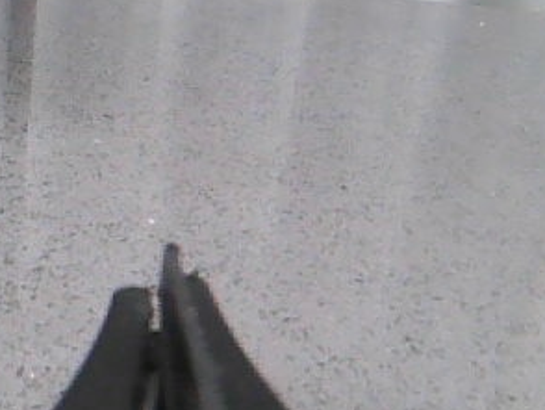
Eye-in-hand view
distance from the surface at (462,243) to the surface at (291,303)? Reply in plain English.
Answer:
Looks like 98 millimetres.
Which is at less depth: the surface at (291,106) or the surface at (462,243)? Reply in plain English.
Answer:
I'd say the surface at (462,243).
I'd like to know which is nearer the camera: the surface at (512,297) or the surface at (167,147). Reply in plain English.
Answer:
The surface at (512,297) is closer.
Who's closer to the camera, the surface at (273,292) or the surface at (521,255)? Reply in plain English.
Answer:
The surface at (273,292).
